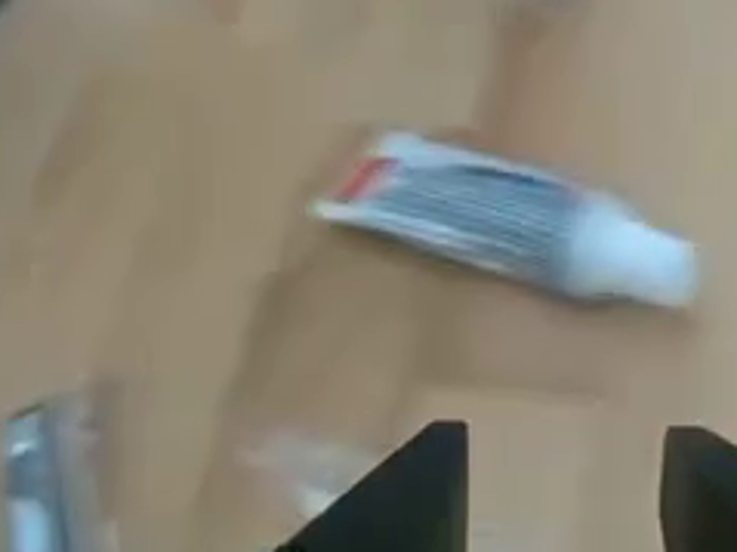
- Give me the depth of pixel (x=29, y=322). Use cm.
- Close to 29.2 cm.
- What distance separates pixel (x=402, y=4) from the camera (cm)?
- About 31.1 cm from the camera.
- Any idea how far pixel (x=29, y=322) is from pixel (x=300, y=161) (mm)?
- It's about 88 mm.
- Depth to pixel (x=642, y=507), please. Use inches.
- I'd say 8.1 in.
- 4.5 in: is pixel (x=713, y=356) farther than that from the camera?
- Yes
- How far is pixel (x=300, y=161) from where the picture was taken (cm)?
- The depth is 29.0 cm.
